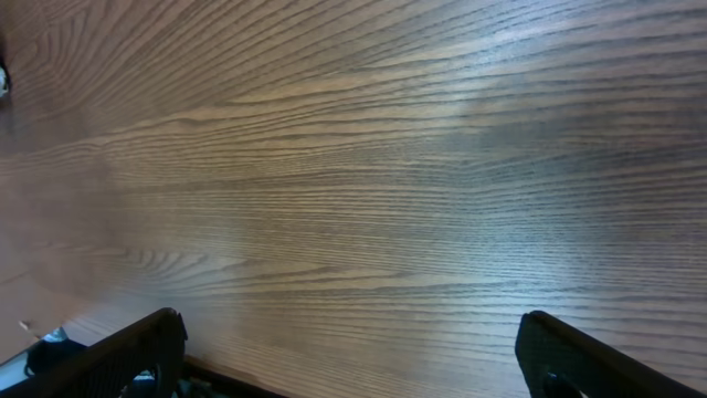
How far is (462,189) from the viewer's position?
0.246 m

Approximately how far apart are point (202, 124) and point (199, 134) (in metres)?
0.013

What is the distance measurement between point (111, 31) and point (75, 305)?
62.3 cm

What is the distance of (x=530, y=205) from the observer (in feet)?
0.748

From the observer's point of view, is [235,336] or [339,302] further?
[235,336]

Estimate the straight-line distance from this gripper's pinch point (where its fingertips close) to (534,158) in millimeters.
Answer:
176

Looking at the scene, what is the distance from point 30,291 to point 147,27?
2.562 ft

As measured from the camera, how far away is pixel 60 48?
41.1 cm

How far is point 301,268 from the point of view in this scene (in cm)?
35.4

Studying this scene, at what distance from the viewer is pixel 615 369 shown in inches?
2.45

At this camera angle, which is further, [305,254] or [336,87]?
[305,254]

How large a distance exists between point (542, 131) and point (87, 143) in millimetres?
519

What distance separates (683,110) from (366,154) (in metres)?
0.181

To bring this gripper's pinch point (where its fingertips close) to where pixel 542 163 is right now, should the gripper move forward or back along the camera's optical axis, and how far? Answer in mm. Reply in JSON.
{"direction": "forward", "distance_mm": 121}

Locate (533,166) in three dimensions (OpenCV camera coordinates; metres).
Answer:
(0.112, -0.019, 0.219)

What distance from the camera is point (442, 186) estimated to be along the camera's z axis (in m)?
0.252

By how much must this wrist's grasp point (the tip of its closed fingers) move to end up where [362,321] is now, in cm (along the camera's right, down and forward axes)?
(1.2, 8.2, 24.5)

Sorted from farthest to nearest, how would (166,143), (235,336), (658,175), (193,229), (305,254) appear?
(235,336)
(193,229)
(166,143)
(305,254)
(658,175)

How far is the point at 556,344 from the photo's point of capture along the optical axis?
7.8 centimetres

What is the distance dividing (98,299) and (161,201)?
14.47 inches

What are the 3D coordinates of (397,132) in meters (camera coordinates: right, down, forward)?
(0.033, -0.046, 0.253)

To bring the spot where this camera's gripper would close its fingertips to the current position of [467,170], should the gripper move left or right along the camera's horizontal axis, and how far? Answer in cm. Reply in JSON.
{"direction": "right", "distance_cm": 7.9}

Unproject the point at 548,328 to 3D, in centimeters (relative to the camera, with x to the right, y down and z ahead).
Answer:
(4.5, 3.0, 8.1)

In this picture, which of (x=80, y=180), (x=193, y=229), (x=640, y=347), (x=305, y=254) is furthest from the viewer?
(x=80, y=180)

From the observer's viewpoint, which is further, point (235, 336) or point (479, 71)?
point (235, 336)

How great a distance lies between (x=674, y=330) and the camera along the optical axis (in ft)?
0.706

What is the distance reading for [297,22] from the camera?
258 mm
